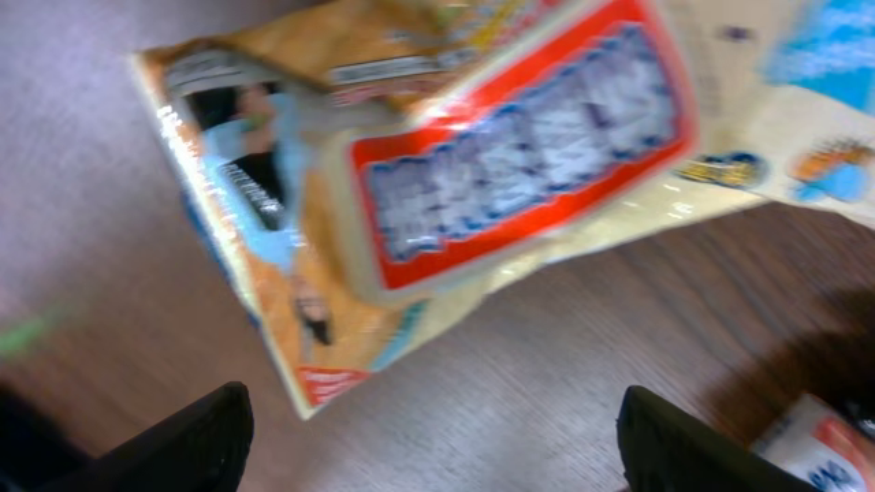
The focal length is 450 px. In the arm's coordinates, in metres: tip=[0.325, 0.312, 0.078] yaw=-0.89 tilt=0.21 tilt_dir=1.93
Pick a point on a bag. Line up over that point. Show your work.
Bag: at (451, 178)
Where the gripper would land: (477, 257)
Gap right in the picture: about -0.004 m
Gap up in the picture: about 0.039 m
Picture right, in the arm's axes = (cos(yaw), sin(yaw)) = (cos(-0.89), sin(-0.89)) = (0.629, -0.777)
Picture up, in the arm's axes = (-sin(yaw), cos(yaw)) = (0.777, 0.629)
Move = gap right * picture right + gap up * picture up = -0.004 * (0.629, -0.777) + 0.039 * (0.777, 0.629) = (0.028, 0.028) m
Target = tip + move = (0.325, 0.312) + (0.028, 0.028) = (0.353, 0.340) m
Length of the move = sqrt(0.028^2 + 0.028^2) = 0.040 m
Lined up to begin with (within 0.02 m)? 0.040 >= 0.02, so no
